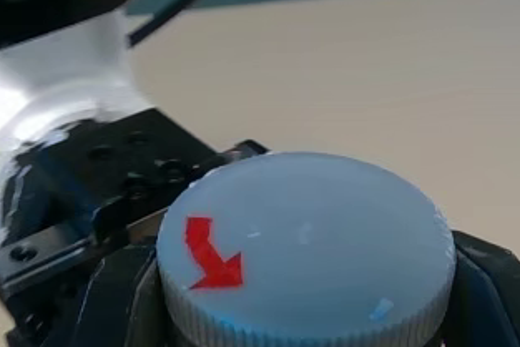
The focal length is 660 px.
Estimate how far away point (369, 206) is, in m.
0.12
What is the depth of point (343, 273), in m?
0.10
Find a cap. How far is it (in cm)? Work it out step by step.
Position in the image: (306, 266)
Edges: (160, 267), (454, 267)
Apparent size = 454 - 160 = 294 px
Actual size ~ 4.8 cm
Distance = focal length * actual size / apparent size = 660 * 4.8 / 294 = 10.8 cm
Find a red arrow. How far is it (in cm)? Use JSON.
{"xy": [221, 274], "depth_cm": 10.6}
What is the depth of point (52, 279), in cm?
16.2
